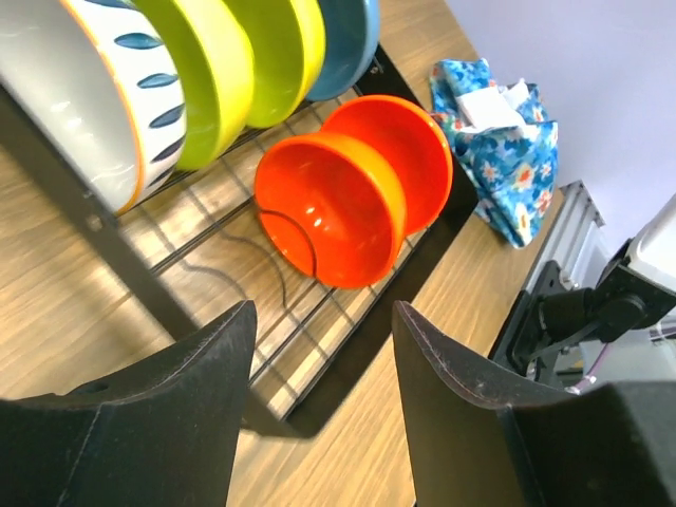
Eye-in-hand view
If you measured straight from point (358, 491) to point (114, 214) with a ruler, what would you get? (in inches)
10.0 inches

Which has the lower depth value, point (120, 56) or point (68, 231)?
point (120, 56)

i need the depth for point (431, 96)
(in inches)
20.4 inches

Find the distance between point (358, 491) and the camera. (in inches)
12.0 inches

